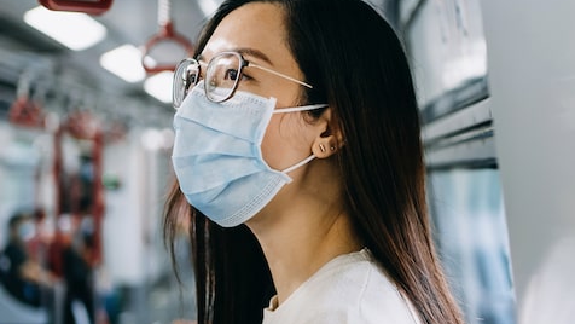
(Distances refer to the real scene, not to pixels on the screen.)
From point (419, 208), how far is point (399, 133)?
4.7 inches

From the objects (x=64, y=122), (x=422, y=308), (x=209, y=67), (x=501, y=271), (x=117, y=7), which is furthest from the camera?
(x=64, y=122)

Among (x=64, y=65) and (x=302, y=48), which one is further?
(x=64, y=65)

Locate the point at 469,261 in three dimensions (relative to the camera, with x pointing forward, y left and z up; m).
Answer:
(2.25, -0.70, -0.38)

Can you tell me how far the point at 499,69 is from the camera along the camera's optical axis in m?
1.03

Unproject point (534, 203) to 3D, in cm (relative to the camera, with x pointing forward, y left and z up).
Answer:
(94, -40, -7)

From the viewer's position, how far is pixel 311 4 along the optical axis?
3.07 feet

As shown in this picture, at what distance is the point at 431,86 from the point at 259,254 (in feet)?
4.35

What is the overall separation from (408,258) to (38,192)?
6320mm

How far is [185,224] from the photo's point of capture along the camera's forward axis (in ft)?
4.65

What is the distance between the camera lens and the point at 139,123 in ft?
21.6

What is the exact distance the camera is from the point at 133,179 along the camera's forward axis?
10158 mm

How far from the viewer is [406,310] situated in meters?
0.78

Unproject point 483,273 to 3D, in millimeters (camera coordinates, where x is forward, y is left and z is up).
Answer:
(2134, -715, -407)

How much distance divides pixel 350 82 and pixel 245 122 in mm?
176

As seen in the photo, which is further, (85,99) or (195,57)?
(85,99)

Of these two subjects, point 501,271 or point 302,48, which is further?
point 501,271

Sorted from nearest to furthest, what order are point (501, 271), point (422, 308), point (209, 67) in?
point (422, 308) → point (209, 67) → point (501, 271)

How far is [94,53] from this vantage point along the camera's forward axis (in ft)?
13.5

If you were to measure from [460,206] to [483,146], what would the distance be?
87cm

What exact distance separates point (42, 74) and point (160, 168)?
6.21m

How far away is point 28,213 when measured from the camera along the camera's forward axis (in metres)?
7.20

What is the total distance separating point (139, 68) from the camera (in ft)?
15.1
